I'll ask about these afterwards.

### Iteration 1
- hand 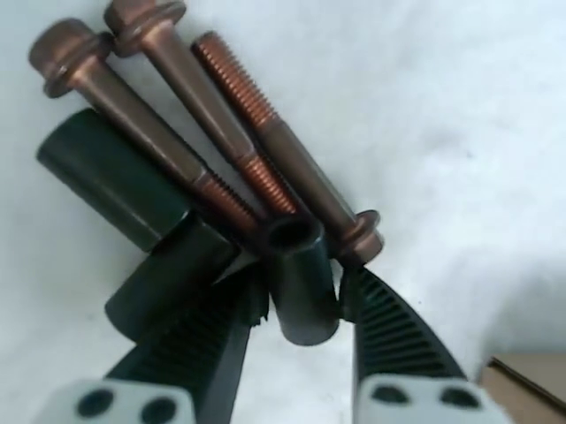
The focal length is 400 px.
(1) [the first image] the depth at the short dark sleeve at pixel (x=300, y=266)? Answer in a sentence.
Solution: The short dark sleeve at pixel (x=300, y=266) lies at roughly 0.103m from the camera.

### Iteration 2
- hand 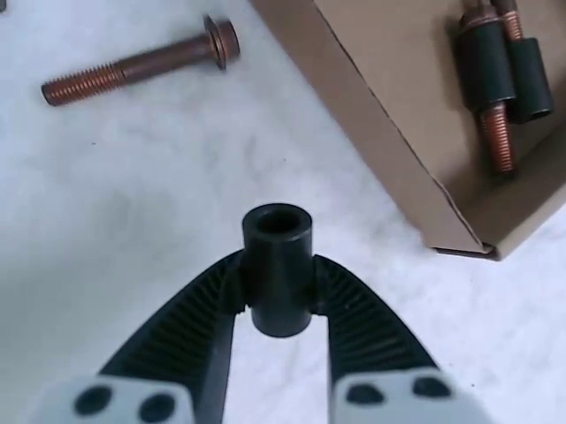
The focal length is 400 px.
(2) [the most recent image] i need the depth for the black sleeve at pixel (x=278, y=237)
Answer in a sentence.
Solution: From the lens, the black sleeve at pixel (x=278, y=237) is about 0.111m away.

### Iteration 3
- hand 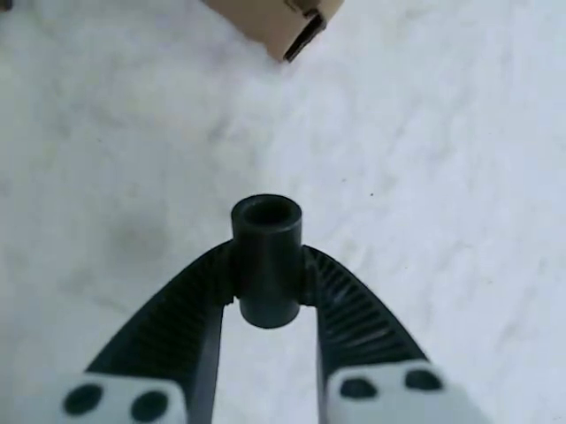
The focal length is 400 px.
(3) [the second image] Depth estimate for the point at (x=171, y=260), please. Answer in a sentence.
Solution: The estimated depth of the point at (x=171, y=260) from the camera is 0.160m.
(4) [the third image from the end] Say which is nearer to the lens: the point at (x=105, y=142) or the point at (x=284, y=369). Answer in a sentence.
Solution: Looking at the point at (x=105, y=142) and the point at (x=284, y=369), the camera sits closer to the point at (x=105, y=142).

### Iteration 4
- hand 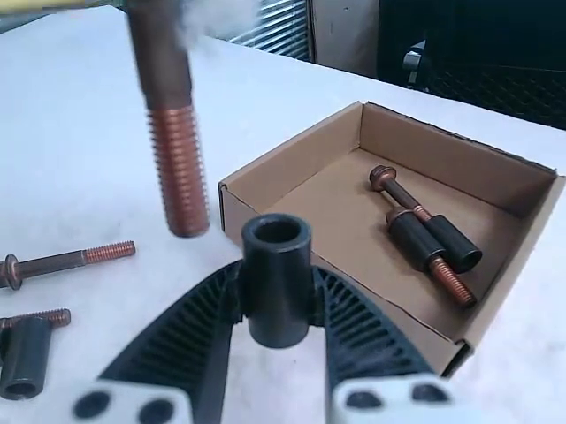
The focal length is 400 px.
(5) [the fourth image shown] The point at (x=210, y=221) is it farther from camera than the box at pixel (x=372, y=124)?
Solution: no
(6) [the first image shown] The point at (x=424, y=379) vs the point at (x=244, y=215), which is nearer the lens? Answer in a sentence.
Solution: Between the point at (x=424, y=379) and the point at (x=244, y=215), the one more in the foreground is the point at (x=424, y=379).
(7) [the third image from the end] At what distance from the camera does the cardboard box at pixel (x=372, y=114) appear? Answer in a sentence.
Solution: The z-distance from the camera to the cardboard box at pixel (x=372, y=114) is 0.160m.
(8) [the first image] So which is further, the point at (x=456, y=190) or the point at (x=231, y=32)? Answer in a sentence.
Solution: Of the two, the point at (x=456, y=190) and the point at (x=231, y=32), the farther is the point at (x=456, y=190).
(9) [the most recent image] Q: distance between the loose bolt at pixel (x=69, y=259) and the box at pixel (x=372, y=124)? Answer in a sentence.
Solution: From the loose bolt at pixel (x=69, y=259) to the box at pixel (x=372, y=124) it is 0.235m.
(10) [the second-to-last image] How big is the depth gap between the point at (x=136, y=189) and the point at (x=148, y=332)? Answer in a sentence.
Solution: Compared with the point at (x=148, y=332), the point at (x=136, y=189) is farther from the lens by 0.059m.
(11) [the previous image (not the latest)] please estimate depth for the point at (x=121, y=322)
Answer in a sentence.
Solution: The photo places the point at (x=121, y=322) at a depth of 0.149m.
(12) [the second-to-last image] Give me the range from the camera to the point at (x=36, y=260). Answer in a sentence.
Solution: Measured from the camera, the point at (x=36, y=260) is 0.145m away.
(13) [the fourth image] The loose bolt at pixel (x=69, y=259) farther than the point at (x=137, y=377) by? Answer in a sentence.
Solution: The depth gap between the point at (x=137, y=377) and the farther loose bolt at pixel (x=69, y=259) is 0.150m.
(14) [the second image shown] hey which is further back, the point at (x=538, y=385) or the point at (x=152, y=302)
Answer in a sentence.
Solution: Out of the point at (x=538, y=385) and the point at (x=152, y=302), the one further from the camera is the point at (x=538, y=385).
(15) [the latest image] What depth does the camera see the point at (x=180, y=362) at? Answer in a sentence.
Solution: The z-distance from the camera to the point at (x=180, y=362) is 0.088m.
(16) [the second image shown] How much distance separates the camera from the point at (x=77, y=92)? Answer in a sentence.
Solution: Relative to the camera, the point at (x=77, y=92) sits at a depth of 0.155m.
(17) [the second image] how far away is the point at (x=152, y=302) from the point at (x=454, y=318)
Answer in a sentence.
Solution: The point at (x=152, y=302) lies at a distance from the point at (x=454, y=318) of about 0.136m.
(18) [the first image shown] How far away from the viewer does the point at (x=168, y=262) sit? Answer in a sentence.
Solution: The camera depth at the point at (x=168, y=262) is 0.098m.
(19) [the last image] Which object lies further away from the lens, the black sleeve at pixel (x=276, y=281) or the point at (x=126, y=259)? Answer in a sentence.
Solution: Of the black sleeve at pixel (x=276, y=281) and the point at (x=126, y=259), the one sitting further away is the point at (x=126, y=259).
